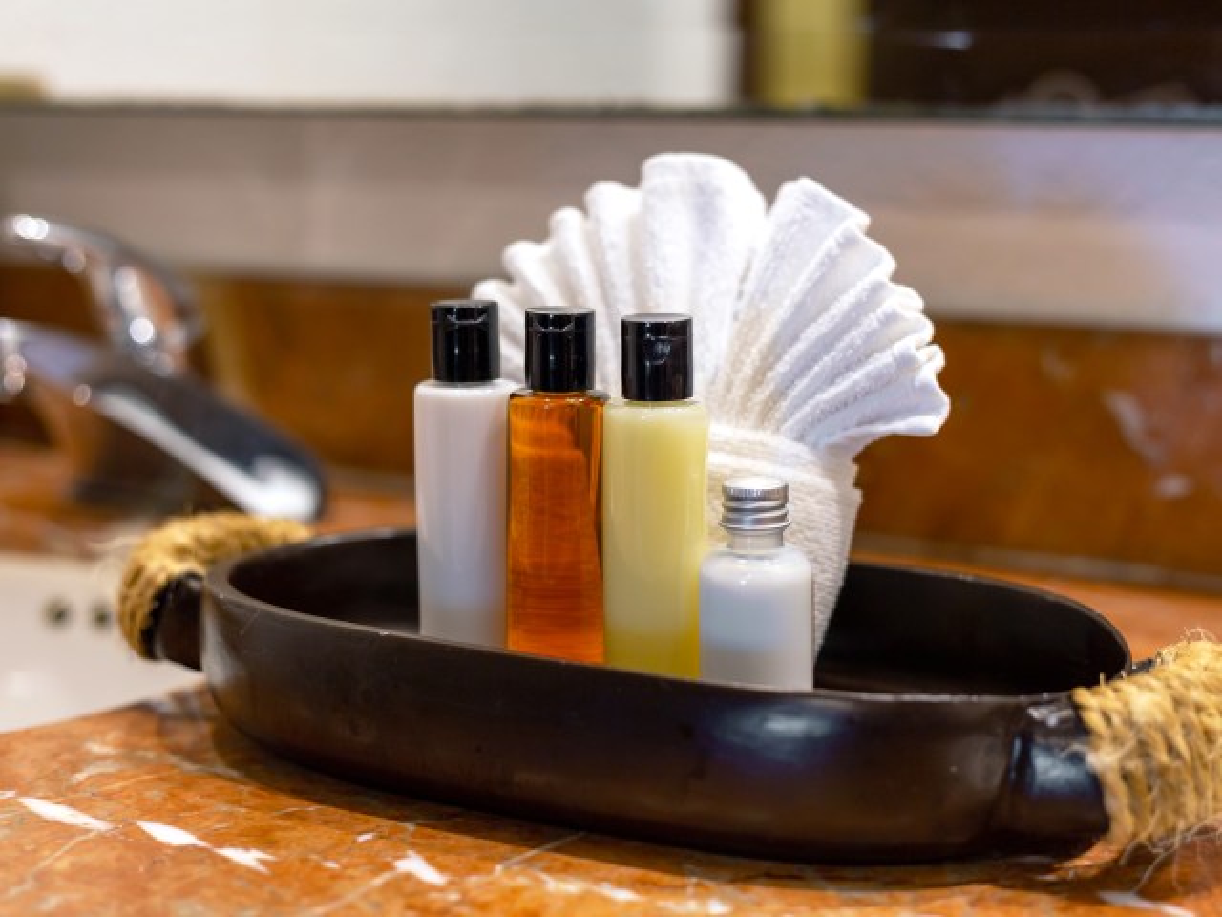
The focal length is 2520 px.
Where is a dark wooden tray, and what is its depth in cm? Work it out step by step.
Position in the image: (674, 746)
Edges: (163, 654), (1079, 753)
Span in the image = √((1079 − 163)² + (753 − 654)²) = 921 px
Physical span ≈ 28.4 cm
Distance = focal length × physical span ÷ span in the image = 2520 × 28.4 ÷ 921 = 77.7 cm
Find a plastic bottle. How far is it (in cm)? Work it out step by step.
Position in the image: (653, 501)
Edges: (650, 669), (657, 314)
Span in the image = √((657 − 650)² + (669 − 314)²) = 355 px
Physical span ≈ 11.4 cm
Distance = focal length × physical span ÷ span in the image = 2520 × 11.4 ÷ 355 = 80.9 cm
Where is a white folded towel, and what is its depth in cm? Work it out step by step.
Position in the image: (751, 329)
Edges: (587, 195), (930, 432)
Span in the image = √((930 − 587)² + (432 − 195)²) = 417 px
Physical span ≈ 14.1 cm
Distance = focal length × physical span ÷ span in the image = 2520 × 14.1 ÷ 417 = 85.2 cm
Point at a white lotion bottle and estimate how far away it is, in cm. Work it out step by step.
Position in the image: (461, 476)
Edges: (461, 640), (464, 300)
Span in the image = √((464 − 461)² + (640 − 300)²) = 340 px
Physical span ≈ 11.5 cm
Distance = focal length × physical span ÷ span in the image = 2520 × 11.5 ÷ 340 = 85.2 cm
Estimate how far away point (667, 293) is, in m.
0.868
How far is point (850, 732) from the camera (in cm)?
73.9
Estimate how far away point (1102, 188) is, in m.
1.094
